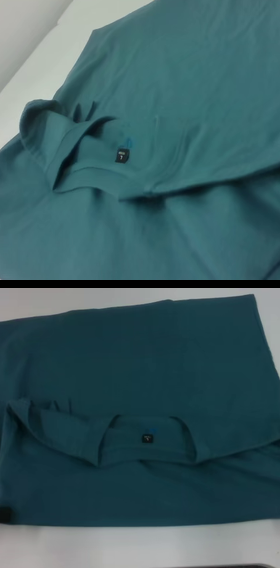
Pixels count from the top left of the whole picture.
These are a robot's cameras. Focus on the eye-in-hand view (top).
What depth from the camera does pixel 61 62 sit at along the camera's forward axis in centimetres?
79.2

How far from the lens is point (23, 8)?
102.8 centimetres

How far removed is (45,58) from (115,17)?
8.42 inches

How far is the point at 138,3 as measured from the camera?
701 mm

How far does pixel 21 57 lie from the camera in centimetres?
102.7

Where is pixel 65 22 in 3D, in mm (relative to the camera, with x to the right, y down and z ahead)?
(-164, -258, 971)

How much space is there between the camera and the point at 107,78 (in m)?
0.58

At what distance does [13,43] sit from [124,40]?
0.48 m

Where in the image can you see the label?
(122, 154)

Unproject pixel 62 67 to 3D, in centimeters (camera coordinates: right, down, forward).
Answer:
(-13.5, -12.7, 76.8)

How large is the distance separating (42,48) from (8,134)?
29.9 cm

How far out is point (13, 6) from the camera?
1.01m

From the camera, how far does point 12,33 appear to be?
1.01 metres

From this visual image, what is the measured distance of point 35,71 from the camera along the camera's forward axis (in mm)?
875
